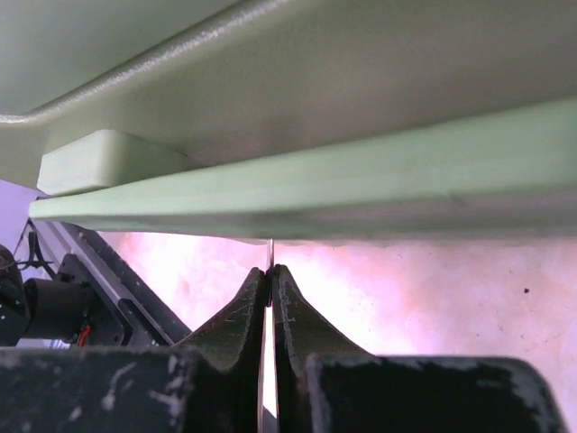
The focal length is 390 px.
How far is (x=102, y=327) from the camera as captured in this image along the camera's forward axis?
1.313 ft

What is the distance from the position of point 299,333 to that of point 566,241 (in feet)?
0.524

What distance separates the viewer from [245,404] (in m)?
0.050

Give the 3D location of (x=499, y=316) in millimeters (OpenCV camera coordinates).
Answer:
(103, 49, 191)

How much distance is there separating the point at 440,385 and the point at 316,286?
23.2cm

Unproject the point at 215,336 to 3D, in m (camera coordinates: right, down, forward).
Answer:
(-0.015, 0.025, 0.081)

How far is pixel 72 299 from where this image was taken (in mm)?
414

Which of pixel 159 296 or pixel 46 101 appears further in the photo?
pixel 159 296

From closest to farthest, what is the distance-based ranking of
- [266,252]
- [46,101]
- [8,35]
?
[8,35] → [46,101] → [266,252]

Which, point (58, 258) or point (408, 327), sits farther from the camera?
point (58, 258)

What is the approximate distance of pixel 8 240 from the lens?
643mm

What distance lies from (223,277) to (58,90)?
0.815ft

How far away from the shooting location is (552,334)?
176 millimetres

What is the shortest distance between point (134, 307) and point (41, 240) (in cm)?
30.8

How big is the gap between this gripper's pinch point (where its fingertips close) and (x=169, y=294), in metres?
0.240

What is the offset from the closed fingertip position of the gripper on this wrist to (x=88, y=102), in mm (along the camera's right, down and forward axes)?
(-38, -47, -63)

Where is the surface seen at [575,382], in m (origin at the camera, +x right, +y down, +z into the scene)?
(0.123, 0.071, 0.167)

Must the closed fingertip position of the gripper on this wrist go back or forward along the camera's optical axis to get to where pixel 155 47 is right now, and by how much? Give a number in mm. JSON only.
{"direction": "back", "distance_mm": 80}

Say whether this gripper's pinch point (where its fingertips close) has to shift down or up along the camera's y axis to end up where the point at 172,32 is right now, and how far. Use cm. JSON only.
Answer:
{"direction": "up", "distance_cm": 5.3}

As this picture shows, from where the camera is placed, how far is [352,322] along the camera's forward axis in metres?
0.239

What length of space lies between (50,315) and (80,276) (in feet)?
0.243

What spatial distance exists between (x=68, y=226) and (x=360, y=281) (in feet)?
1.574

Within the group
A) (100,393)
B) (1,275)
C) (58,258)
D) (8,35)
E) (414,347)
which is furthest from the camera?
(58,258)

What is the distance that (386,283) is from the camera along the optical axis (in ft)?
0.761

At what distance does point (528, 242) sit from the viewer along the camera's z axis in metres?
0.190

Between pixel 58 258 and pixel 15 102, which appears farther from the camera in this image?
pixel 58 258

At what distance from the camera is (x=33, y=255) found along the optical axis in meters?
0.567
